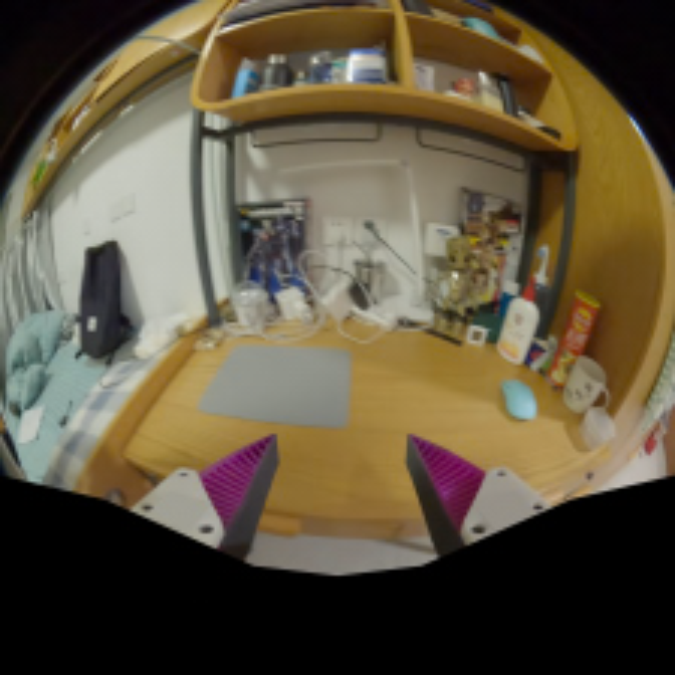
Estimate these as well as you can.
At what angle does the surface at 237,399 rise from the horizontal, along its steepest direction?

1 deg

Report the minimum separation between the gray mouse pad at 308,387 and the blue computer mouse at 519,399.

28 centimetres

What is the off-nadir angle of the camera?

58 deg

